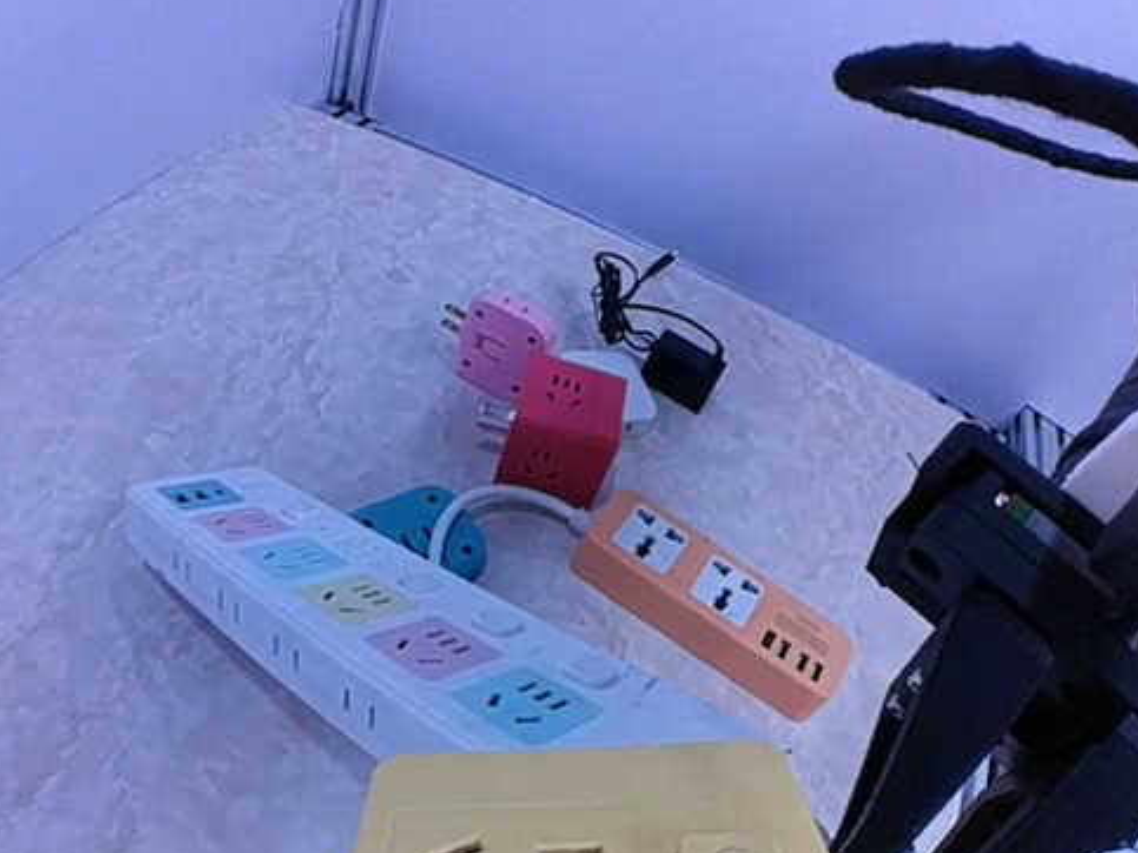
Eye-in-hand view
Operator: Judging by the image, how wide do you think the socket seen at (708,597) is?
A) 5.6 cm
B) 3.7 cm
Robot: A
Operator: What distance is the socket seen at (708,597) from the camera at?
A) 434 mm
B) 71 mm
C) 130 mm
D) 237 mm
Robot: A
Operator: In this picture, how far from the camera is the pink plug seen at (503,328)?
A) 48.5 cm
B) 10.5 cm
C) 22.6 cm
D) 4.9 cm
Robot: A
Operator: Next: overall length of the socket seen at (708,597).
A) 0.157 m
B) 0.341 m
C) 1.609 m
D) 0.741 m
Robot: A
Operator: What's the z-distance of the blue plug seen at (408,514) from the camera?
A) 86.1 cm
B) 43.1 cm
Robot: B
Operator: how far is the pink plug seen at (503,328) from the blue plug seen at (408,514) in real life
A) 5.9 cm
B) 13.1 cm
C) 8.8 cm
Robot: B
